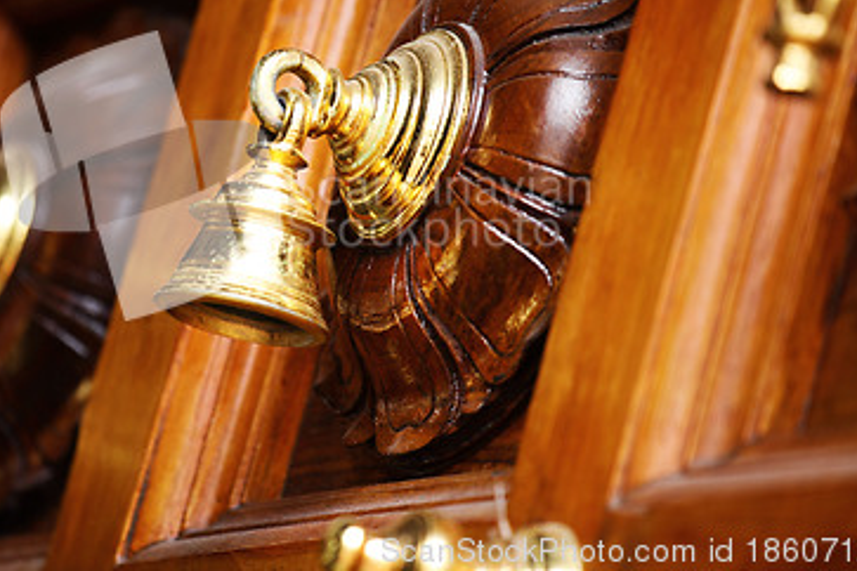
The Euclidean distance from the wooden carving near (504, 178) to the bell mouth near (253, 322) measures 6.8 centimeters.
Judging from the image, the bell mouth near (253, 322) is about 3.7 centimeters long.
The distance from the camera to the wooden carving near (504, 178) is 58.3 centimeters.
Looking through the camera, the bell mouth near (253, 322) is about 58.0 centimeters away.
